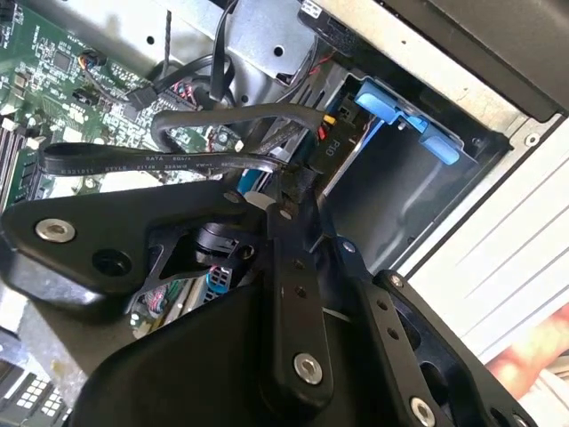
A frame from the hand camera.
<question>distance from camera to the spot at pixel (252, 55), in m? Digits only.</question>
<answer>0.185</answer>
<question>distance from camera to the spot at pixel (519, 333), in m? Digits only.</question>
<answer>0.402</answer>
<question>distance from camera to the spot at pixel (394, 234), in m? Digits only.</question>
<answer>0.186</answer>
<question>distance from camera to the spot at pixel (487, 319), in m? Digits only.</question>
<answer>0.391</answer>
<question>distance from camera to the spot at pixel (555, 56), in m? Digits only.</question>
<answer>0.115</answer>
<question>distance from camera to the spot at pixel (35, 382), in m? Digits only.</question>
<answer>0.326</answer>
